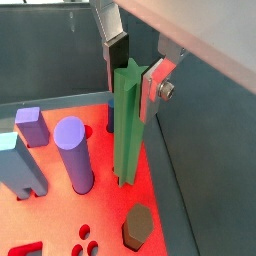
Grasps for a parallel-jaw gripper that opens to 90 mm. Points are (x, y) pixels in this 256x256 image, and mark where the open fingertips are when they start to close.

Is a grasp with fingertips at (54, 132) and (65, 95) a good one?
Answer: No

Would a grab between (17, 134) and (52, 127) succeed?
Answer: Yes

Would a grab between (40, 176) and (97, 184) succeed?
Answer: No

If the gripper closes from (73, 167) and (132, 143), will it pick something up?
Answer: No

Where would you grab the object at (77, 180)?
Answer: [[52, 162], [96, 141]]

